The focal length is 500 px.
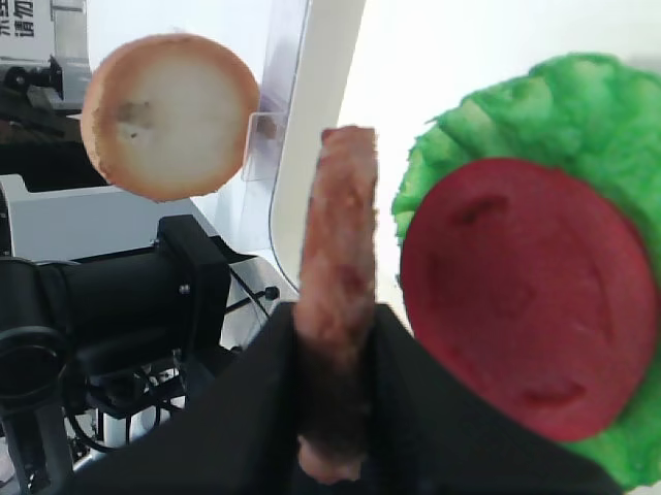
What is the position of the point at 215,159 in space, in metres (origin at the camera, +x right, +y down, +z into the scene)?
(-0.069, -0.042, 0.293)

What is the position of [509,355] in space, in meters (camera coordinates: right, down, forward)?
(0.053, 0.037, 0.152)

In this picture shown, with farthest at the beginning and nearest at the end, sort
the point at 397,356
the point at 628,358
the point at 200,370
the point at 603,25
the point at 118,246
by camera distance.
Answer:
1. the point at 118,246
2. the point at 200,370
3. the point at 603,25
4. the point at 628,358
5. the point at 397,356

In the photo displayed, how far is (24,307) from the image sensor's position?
1.176 feet

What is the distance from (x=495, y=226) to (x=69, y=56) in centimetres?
117.4

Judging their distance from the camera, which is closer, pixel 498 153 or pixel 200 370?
pixel 498 153

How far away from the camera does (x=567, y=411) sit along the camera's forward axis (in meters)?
0.14

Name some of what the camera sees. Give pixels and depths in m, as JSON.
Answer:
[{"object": "small white sign", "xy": [26, 20], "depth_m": 2.486}]

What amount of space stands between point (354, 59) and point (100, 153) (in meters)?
0.13

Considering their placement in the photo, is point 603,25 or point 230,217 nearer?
point 603,25

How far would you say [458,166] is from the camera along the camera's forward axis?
168 mm

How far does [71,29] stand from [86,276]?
2.72 m

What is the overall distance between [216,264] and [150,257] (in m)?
0.07

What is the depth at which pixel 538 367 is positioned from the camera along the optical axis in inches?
5.71

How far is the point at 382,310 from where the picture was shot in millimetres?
112

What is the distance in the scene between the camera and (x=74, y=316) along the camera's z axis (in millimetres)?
380

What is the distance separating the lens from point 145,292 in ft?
1.36

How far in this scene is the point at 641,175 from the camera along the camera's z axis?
0.12 metres
